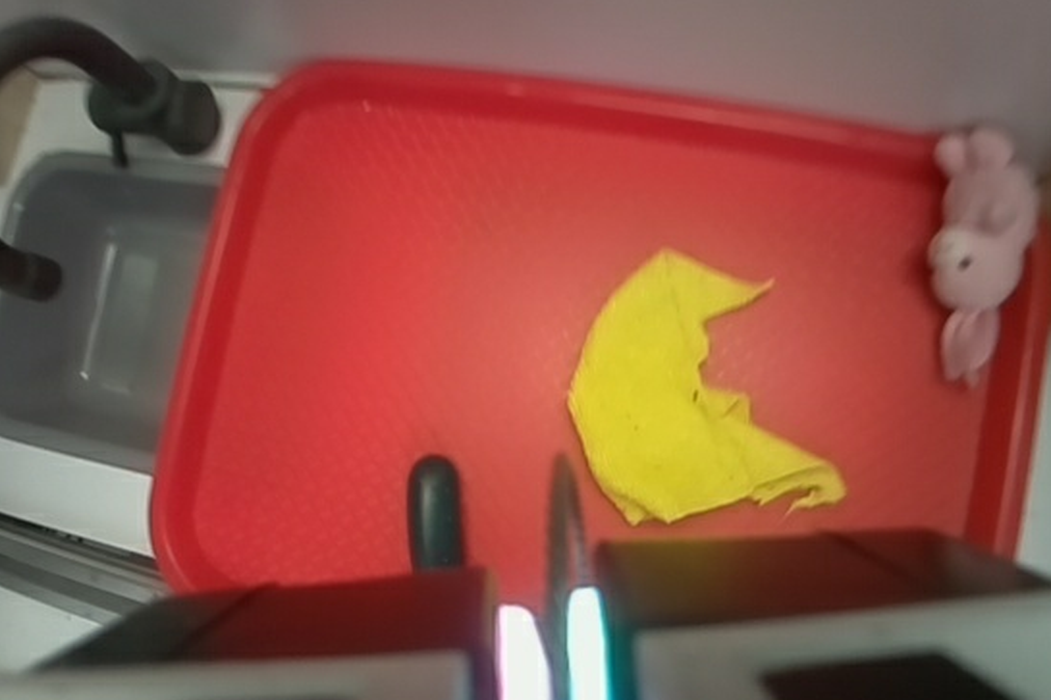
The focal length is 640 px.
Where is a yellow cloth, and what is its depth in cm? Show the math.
Pixel: (675, 448)
Opposite edges: (642, 269), (726, 503)
Apparent size = √((726 - 642)² + (503 - 269)²) = 249 px
Actual size ≈ 11.0 cm
Distance = focal length × actual size / apparent size = 640 × 11.0 / 249 = 28.3 cm
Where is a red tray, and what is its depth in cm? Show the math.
Pixel: (427, 230)
Opposite edges: (190, 324), (1041, 353)
Apparent size = √((1041 - 190)² + (353 - 324)²) = 851 px
Actual size ≈ 40.4 cm
Distance = focal length × actual size / apparent size = 640 × 40.4 / 851 = 30.4 cm
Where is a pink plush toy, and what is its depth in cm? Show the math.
Pixel: (976, 253)
Opposite edges: (971, 384), (990, 131)
Apparent size = √((990 - 971)² + (384 - 131)²) = 254 px
Actual size ≈ 11.2 cm
Distance = focal length × actual size / apparent size = 640 × 11.2 / 254 = 28.2 cm
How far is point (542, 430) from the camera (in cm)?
30.4
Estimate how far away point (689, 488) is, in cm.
27.0
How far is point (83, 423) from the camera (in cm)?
33.6
